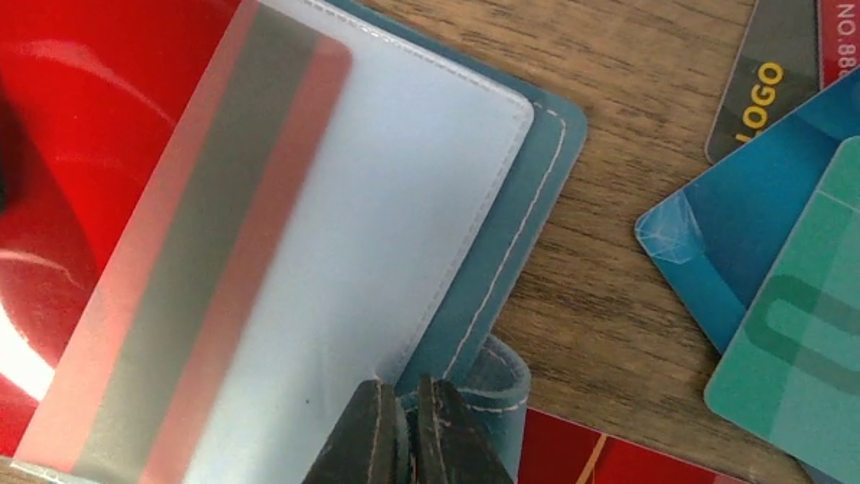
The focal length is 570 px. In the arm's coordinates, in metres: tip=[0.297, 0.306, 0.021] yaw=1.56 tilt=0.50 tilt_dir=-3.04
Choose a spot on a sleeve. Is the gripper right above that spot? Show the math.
Sleeve: pixel (95, 140)
Going straight down, the gripper lands at: (404, 415)
Offset right in the picture ≈ -0.049 m
Offset up in the picture ≈ 0.044 m
Picture right, in the arm's axes = (cos(yaw), sin(yaw)) = (cos(1.56), sin(1.56)) = (0.011, 1.000)
Picture up, in the arm's axes = (-sin(yaw), cos(yaw)) = (-1.000, 0.011)
Move = offset right × picture right + offset up × picture up = -0.049 × (0.011, 1.000) + 0.044 × (-1.000, 0.011) = (-0.045, -0.049) m
New position = tip + move = (0.297, 0.306) + (-0.045, -0.049) = (0.252, 0.257) m
Length of the move = √((-0.045)² + (-0.049)²) = 0.067 m
Lined up (within 0.02 m)? 0.067 ≥ 0.02, so no
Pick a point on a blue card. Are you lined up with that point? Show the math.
Blue card: pixel (745, 226)
Going straight down, the gripper lands at: (404, 415)
Offset right in the picture ≈ 0.060 m
Offset up in the picture ≈ 0.032 m
Picture right, in the arm's axes = (cos(yaw), sin(yaw)) = (cos(1.56), sin(1.56)) = (0.011, 1.000)
Picture up, in the arm's axes = (-sin(yaw), cos(yaw)) = (-1.000, 0.011)
Move = offset right × picture right + offset up × picture up = 0.060 × (0.011, 1.000) + 0.032 × (-1.000, 0.011) = (-0.031, 0.060) m
New position = tip + move = (0.297, 0.306) + (-0.031, 0.060) = (0.266, 0.366) m
Length of the move = √((-0.031)² + 0.060²) = 0.068 m
Lined up (within 0.02 m)? 0.068 ≥ 0.02, so no
